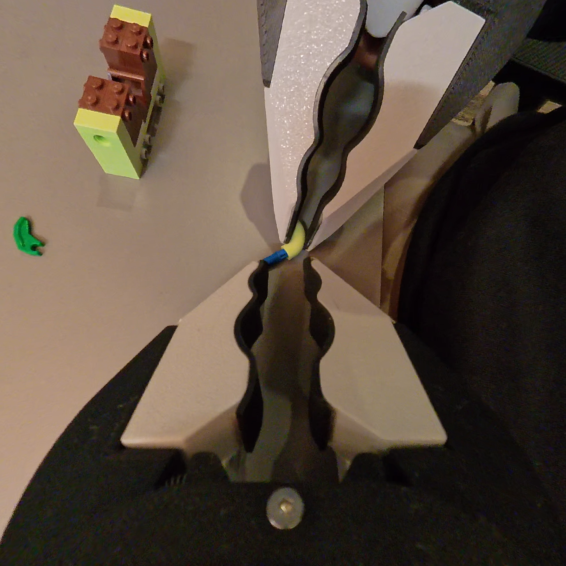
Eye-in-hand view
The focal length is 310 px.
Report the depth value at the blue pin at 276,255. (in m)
0.154
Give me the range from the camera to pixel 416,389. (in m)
0.073
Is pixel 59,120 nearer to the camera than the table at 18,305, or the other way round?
table at 18,305
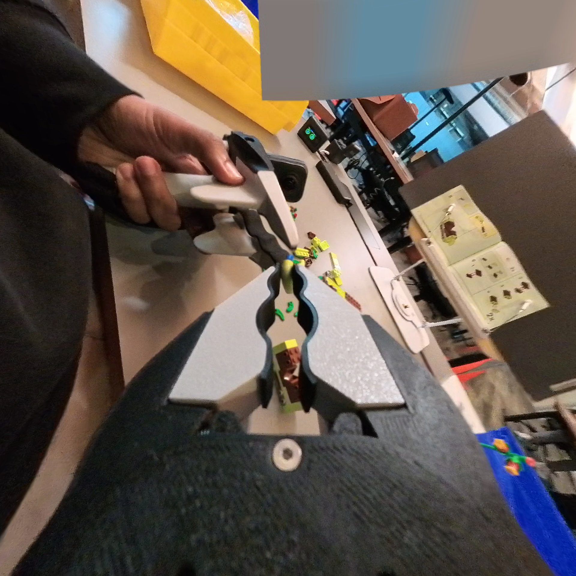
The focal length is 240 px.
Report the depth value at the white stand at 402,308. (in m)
0.586
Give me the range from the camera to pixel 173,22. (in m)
0.345
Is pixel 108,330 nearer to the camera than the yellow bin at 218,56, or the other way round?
pixel 108,330
